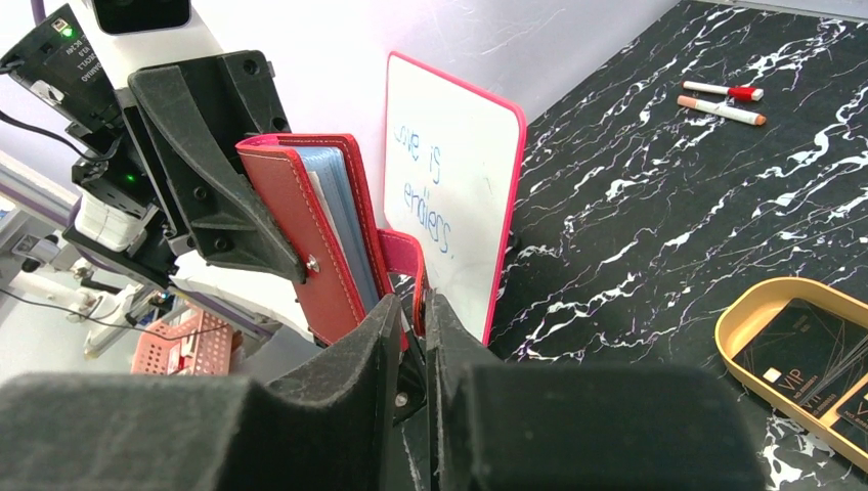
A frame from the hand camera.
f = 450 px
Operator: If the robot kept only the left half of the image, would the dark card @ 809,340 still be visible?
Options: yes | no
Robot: no
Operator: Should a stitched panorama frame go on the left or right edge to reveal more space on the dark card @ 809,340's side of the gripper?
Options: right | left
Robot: right
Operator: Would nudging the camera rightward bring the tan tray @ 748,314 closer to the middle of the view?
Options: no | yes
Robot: yes
